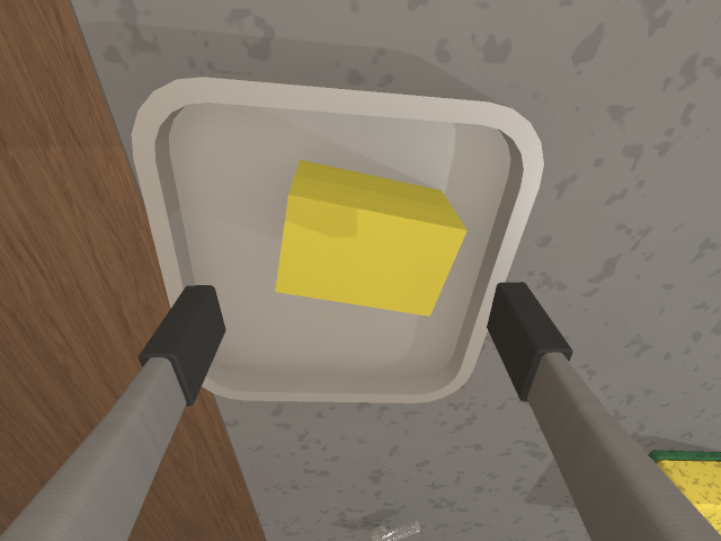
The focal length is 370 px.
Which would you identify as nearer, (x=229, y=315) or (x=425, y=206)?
(x=425, y=206)

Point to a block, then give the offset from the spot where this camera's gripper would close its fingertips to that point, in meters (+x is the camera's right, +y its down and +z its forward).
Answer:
(366, 240), offset (0.003, -0.020, 0.011)

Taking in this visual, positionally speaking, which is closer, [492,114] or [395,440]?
[492,114]

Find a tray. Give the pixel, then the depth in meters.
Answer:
(239, 212), 0.145 meters

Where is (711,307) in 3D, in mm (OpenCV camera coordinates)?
(180, 19, 187)

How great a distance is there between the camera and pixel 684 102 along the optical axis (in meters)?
0.132

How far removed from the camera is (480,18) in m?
0.116

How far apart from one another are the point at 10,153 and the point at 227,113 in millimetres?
1134

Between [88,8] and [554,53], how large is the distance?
0.148 metres

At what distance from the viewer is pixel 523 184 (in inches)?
5.17

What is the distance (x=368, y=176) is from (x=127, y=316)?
1.292 metres

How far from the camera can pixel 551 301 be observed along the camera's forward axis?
18.1cm

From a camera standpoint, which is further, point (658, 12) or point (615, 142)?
point (615, 142)

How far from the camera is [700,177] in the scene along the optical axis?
0.149 meters

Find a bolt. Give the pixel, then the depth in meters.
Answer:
[397,533], 0.288 meters

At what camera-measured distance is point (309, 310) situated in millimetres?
173

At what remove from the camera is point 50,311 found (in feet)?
3.772

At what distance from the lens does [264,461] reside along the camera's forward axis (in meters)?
0.245

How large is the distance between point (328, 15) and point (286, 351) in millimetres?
143

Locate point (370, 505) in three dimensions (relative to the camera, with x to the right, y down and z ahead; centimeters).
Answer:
(0.7, 18.2, 28.4)
